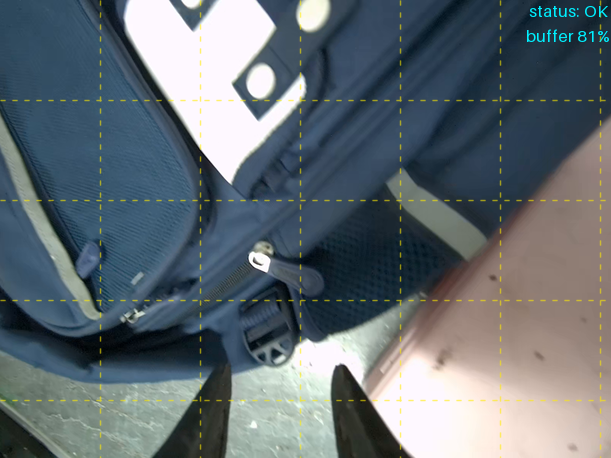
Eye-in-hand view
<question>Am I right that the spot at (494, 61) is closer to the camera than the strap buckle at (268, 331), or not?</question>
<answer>yes</answer>
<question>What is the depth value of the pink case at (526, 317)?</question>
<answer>0.124 meters</answer>
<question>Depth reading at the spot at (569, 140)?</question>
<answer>0.102 meters</answer>
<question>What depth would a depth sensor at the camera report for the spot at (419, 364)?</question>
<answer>0.135 meters</answer>
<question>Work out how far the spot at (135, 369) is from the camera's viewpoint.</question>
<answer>0.149 meters</answer>
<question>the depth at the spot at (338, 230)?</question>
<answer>0.124 meters</answer>
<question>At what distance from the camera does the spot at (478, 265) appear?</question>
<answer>0.129 meters</answer>
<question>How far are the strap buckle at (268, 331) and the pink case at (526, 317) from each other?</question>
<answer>0.118 meters</answer>
